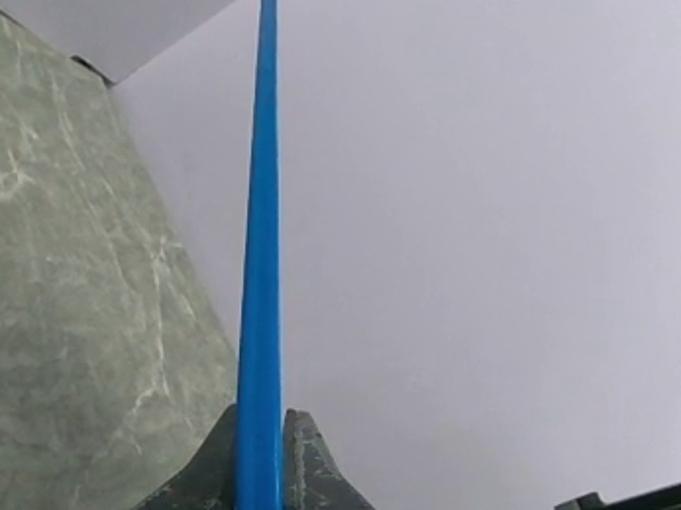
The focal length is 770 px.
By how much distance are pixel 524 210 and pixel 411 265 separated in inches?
4.92

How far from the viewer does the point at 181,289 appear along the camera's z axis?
0.75 metres

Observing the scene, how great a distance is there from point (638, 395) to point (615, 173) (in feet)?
0.70

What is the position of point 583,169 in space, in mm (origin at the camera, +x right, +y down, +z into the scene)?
(237, -82, 773)

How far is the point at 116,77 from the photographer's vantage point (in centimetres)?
91.0

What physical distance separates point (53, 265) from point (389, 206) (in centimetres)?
37.1

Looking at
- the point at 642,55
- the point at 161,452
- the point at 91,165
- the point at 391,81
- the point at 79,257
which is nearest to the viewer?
the point at 161,452

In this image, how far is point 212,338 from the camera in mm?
759

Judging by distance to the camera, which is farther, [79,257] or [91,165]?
[91,165]

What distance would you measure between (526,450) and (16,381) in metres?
0.50

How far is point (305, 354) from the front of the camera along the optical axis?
2.674ft

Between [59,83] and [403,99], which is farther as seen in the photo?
[403,99]

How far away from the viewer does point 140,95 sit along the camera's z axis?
907 mm

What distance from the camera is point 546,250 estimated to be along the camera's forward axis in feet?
2.53

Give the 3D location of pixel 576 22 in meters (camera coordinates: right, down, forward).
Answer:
(0.232, -0.228, 0.794)

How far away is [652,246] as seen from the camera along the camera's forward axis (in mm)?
747

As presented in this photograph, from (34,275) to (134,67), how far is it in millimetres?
449

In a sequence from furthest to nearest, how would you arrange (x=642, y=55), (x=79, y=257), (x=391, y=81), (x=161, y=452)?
(x=391, y=81) → (x=642, y=55) → (x=79, y=257) → (x=161, y=452)

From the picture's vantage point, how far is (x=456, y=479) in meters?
0.76

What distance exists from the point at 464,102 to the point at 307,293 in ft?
0.83

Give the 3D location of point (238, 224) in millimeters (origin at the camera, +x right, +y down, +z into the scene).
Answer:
(-113, -32, 856)

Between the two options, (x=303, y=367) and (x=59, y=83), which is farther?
(x=303, y=367)

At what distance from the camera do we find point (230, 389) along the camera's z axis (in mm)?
732
